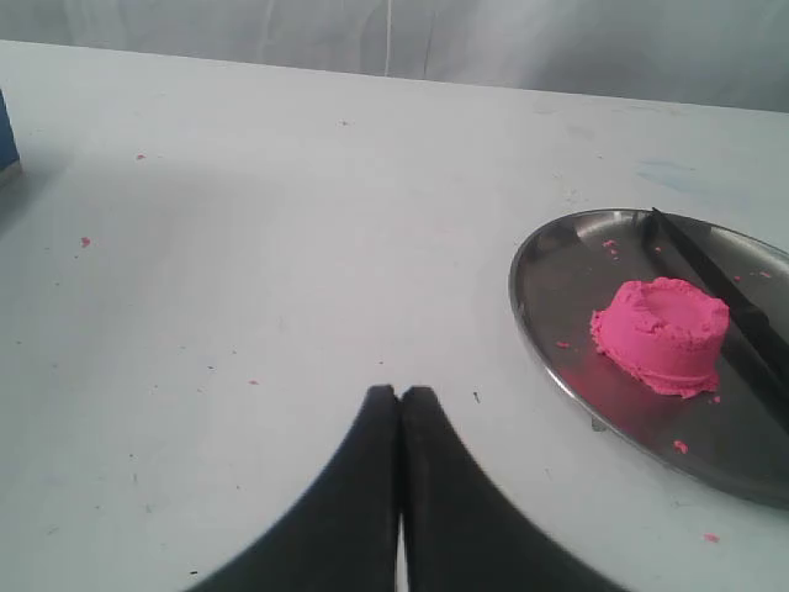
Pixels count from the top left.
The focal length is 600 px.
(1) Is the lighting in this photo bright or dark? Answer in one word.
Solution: Bright
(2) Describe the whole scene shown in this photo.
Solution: A pale tabletop scattered with small pink crumbs fills most of the view, with a round dark dish on the right holding a moulded pink lump and a long black object. A dark gripper points in from the bottom edge, and part of a blue object shows at the left edge.
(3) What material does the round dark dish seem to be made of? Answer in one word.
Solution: Metal
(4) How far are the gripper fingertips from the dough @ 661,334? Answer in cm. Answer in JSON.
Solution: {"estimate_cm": 25.7}
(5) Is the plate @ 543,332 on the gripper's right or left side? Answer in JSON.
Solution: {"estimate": "right"}
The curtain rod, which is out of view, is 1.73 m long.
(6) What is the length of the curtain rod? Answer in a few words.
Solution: 1.73 m
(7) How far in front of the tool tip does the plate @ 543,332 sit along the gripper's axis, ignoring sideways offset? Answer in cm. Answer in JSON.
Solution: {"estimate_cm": 23.1}
